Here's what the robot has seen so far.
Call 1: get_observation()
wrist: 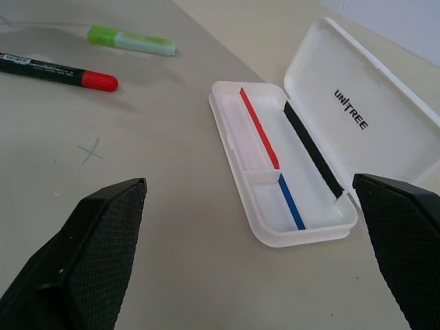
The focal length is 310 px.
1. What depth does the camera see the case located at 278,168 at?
The depth is 25.6 centimetres.
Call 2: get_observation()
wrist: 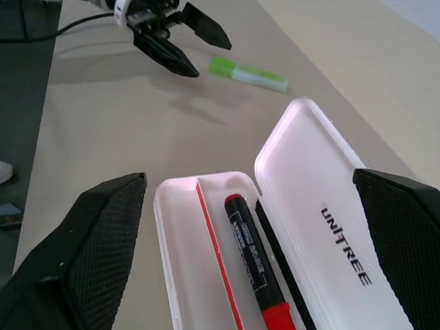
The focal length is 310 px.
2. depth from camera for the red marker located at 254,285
22.2 centimetres.
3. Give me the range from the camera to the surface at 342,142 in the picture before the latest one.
Maybe 25.8 centimetres.
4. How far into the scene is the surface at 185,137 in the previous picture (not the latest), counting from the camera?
The depth is 27.7 centimetres.
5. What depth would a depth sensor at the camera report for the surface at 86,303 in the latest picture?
It's roughly 6.2 centimetres from the lens.
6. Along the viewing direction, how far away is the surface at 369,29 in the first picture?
65.2 centimetres or so.
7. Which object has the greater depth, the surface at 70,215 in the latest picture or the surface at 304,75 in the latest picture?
The surface at 304,75 in the latest picture is the farther one.
